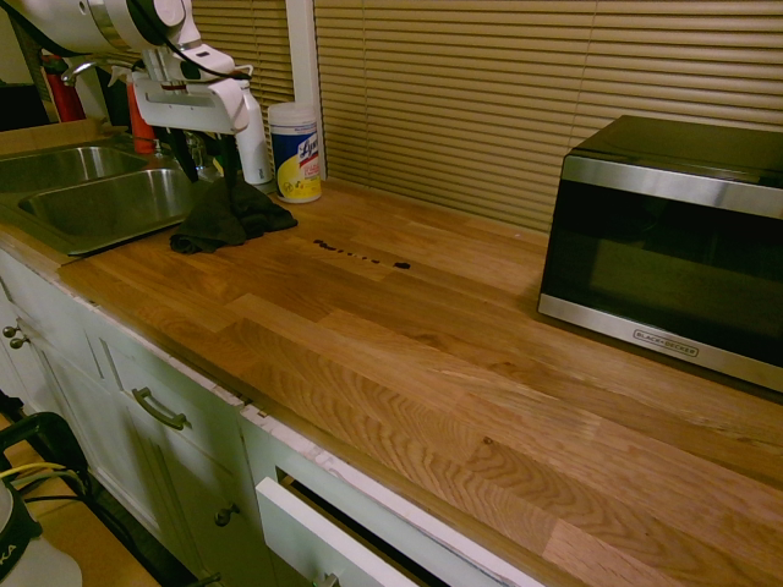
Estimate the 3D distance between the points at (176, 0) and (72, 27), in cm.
12.7
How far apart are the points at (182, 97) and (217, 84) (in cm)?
8.3
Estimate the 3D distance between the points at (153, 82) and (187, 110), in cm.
6.7
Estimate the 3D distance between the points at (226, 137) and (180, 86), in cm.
9.3
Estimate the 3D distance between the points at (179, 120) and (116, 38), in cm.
17.6
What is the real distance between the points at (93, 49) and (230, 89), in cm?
17.0
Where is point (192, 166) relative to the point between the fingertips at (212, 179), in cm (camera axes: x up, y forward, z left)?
2.3, 0.6, 3.6
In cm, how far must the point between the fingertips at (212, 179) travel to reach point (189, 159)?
5.0
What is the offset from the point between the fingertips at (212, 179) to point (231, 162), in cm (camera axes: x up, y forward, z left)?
1.8, -4.1, -4.7
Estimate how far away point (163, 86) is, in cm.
72.0
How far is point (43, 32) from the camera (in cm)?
58.3
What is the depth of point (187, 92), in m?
0.726
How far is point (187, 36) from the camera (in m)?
0.682
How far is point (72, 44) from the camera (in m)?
0.600
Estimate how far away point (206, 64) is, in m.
0.674
